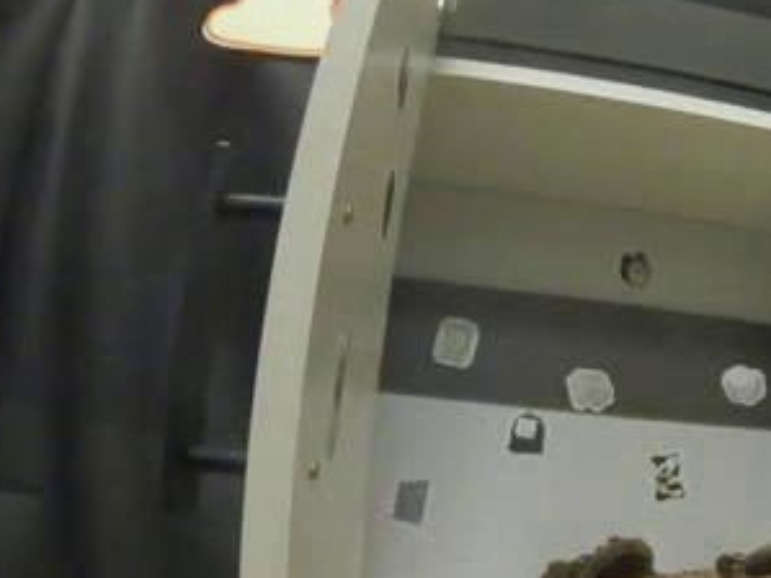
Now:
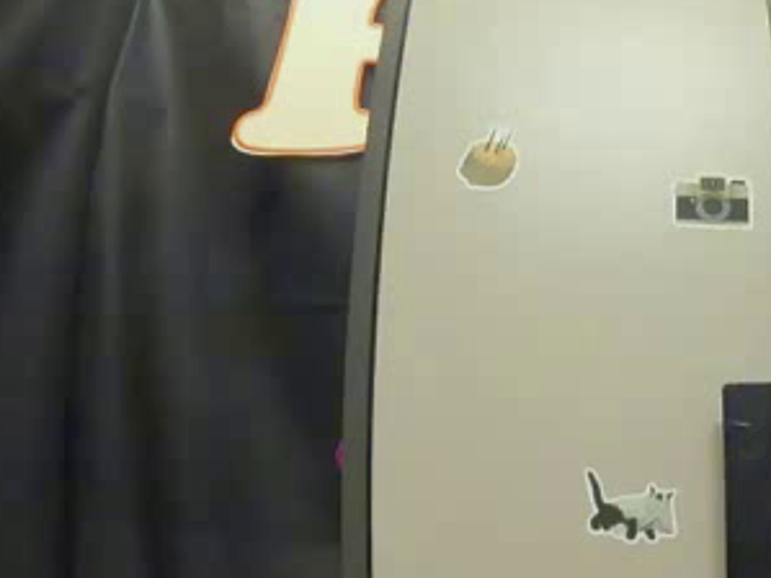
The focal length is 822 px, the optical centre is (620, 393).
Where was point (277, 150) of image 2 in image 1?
[244, 45]
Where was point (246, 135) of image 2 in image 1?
[217, 26]
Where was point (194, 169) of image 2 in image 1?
[156, 55]
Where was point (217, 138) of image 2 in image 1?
[187, 26]
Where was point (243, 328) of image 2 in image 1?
[181, 220]
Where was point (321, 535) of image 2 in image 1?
[230, 435]
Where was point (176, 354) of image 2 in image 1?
[109, 239]
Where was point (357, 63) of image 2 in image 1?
out of view
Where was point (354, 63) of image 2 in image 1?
out of view
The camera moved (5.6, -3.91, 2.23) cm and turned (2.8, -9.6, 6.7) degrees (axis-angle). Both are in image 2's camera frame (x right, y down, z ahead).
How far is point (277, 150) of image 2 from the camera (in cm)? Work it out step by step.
Same point in image 1: (244, 45)
Lens distortion: too large to triangulate
Estimated depth ≈ 79.4 cm
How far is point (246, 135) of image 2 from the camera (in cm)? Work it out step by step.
Same point in image 1: (217, 26)
Lens distortion: too large to triangulate
Estimated depth ≈ 79.4 cm
